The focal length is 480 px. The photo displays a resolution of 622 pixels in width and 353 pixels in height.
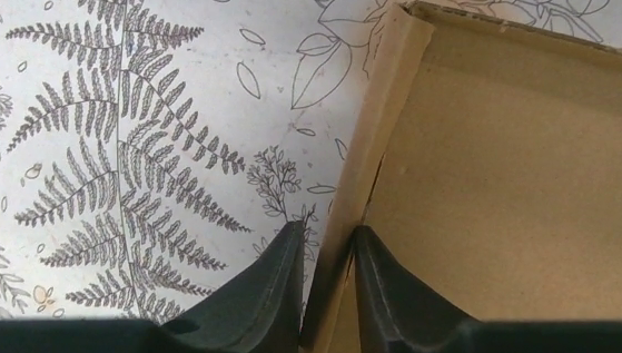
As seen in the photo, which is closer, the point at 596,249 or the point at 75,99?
the point at 596,249

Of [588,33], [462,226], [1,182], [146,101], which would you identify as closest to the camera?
[588,33]

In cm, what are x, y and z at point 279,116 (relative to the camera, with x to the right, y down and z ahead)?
(-1.0, -1.9, 15.3)

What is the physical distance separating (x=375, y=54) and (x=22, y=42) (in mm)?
128

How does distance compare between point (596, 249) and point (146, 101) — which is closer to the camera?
point (596, 249)

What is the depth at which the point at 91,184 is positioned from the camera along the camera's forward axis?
0.599 ft

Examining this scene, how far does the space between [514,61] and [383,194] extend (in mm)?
53

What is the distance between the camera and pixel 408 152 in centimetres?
14.1

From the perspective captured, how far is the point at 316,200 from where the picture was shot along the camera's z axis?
0.513 ft

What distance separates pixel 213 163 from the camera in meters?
0.165

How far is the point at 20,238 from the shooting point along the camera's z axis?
20.2cm

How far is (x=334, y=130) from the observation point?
148 millimetres

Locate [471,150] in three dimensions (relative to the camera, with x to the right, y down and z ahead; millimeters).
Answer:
(46, -7, 135)

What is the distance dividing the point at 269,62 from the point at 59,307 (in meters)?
0.140

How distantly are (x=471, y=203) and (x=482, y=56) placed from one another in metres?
0.042

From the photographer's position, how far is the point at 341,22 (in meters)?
0.139

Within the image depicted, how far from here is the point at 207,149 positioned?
0.537 ft

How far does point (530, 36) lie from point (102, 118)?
0.467 ft

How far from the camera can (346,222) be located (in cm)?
14.6

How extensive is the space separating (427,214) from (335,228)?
28mm

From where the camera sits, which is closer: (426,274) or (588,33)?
(588,33)

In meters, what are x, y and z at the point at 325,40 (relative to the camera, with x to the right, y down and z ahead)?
(0.005, -0.040, 0.142)

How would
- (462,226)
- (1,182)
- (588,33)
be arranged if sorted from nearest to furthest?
1. (588,33)
2. (462,226)
3. (1,182)
